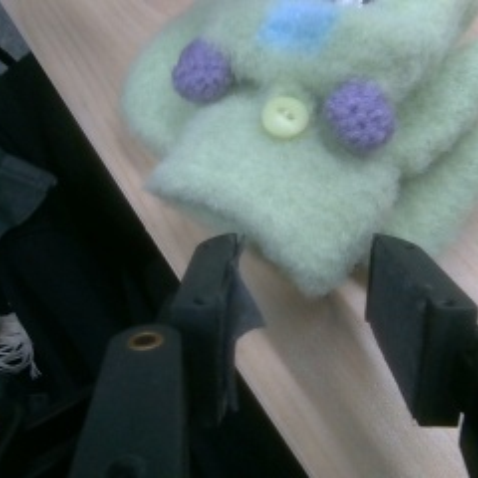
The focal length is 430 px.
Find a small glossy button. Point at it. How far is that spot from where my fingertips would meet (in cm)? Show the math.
Where the fingertips would meet: pixel (298, 264), depth ≈ 11.2 cm
Small glossy button: pixel (283, 114), depth ≈ 10.2 cm
Forward = object depth - fingertip depth = 10.2 - 11.2 = -1.0 cm
Right of the fingertips ≈ -0.4 cm
Down from the fingertips ≈ -3.6 cm
Total distance = sqrt(forward^2 + right^2 + down^2) = sqrt((-1.0)^2 + (-0.4)^2 + (-3.6)^2) = 3.8 cm
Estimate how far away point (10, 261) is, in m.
0.22
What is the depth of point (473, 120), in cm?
11.1
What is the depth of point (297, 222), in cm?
9.8
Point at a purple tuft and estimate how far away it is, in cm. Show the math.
Position in the image: (202, 74)
Opposite edges: (180, 95), (221, 54)
Span in the image = sqrt((221 - 180)^2 + (95 - 54)^2) = 58 px
Physical span ≈ 1.5 cm
Depth = focal length * physical span / span in the image = 430 * 1.5 / 58 = 11.1 cm
